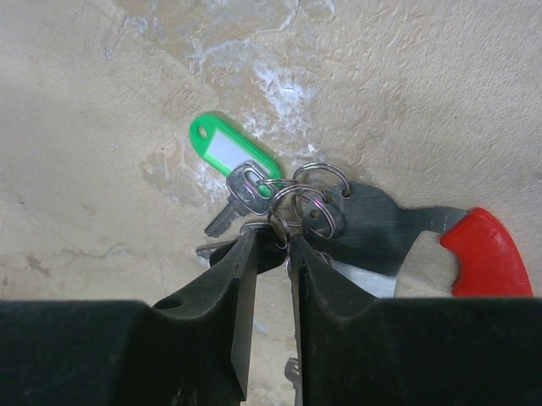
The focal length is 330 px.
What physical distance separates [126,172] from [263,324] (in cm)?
11.4

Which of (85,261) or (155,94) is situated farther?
(85,261)

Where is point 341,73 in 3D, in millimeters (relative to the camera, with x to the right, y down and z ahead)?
(24, -49, 120)

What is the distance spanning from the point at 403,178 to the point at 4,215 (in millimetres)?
270

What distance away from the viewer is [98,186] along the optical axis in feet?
0.625

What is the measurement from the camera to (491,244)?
124 mm

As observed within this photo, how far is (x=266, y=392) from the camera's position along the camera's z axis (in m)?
0.219

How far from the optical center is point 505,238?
0.400 feet

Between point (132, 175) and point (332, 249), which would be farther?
point (132, 175)

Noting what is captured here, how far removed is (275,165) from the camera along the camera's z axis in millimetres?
144

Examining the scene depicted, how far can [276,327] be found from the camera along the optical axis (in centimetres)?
18.9

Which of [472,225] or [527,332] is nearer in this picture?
[527,332]

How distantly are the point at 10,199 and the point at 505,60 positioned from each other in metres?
0.287

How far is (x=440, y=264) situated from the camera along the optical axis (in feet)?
0.452

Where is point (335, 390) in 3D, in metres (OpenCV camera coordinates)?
(0.011, 0.033, 0.060)

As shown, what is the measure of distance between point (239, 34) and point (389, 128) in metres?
0.068

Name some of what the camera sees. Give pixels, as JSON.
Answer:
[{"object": "keyring", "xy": [315, 204]}]

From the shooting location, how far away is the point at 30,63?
17.0 centimetres
